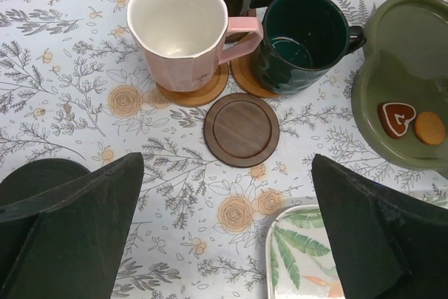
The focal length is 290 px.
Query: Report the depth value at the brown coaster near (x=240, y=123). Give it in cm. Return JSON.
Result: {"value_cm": 34.3}
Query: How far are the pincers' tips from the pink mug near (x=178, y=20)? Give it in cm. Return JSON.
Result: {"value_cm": 17.9}
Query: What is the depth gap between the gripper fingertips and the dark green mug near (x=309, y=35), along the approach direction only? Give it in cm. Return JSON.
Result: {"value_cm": 22.0}
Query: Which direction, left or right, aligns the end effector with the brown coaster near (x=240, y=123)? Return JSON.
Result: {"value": "right"}
